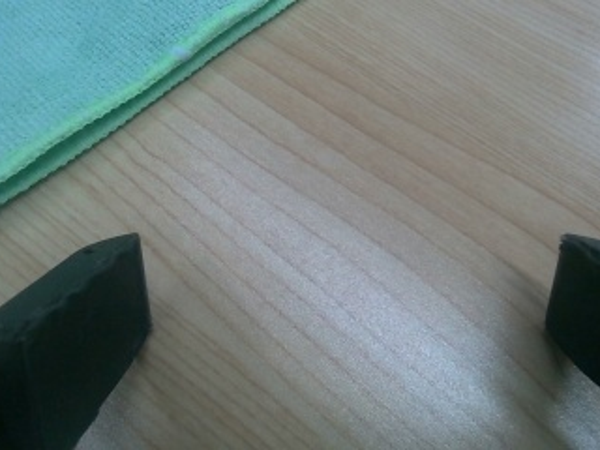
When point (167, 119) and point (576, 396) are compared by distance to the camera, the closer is point (576, 396).
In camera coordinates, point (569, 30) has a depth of 13.8 cm.
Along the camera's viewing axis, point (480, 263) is 10.1 cm out.
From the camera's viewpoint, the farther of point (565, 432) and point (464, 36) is point (464, 36).
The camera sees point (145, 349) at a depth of 9.4 cm.
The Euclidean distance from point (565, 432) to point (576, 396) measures 0.8 cm.
